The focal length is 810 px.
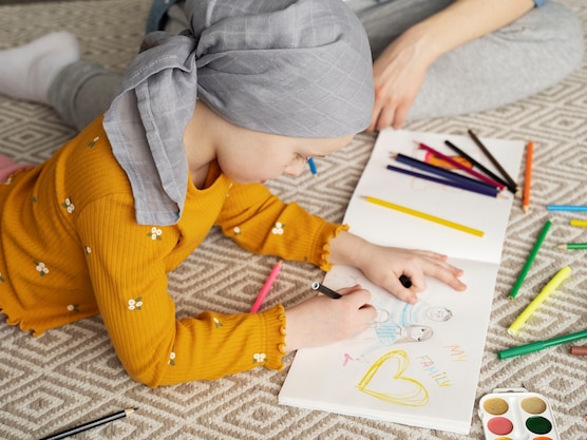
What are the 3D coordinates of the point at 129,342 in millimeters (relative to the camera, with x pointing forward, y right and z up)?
(939, -190, -142)

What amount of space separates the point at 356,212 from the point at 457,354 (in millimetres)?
323

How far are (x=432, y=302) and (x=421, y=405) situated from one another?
7.0 inches

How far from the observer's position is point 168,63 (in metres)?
0.84

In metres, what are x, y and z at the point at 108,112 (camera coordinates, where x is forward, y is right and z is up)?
(0.88, -0.20, 0.12)

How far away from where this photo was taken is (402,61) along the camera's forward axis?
53.8 inches

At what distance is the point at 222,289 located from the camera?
1.14 m

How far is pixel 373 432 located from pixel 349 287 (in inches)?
8.1

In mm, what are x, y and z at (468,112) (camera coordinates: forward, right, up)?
(1490, 322, 198)

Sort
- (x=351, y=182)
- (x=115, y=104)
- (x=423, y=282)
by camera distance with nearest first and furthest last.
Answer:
(x=115, y=104), (x=423, y=282), (x=351, y=182)

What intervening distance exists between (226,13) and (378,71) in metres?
0.54

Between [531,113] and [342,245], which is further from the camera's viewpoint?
[531,113]

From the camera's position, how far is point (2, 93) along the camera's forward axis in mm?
1626

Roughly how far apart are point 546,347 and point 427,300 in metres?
0.16

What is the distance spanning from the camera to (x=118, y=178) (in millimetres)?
928

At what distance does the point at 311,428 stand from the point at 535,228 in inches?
19.5

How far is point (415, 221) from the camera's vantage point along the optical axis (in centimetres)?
121

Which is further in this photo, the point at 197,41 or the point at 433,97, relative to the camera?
the point at 433,97

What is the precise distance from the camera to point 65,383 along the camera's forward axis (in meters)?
1.01

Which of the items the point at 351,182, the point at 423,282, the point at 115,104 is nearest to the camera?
the point at 115,104

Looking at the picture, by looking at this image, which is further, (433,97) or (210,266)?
(433,97)

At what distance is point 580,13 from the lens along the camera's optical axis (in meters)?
1.81

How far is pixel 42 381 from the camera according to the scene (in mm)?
1020
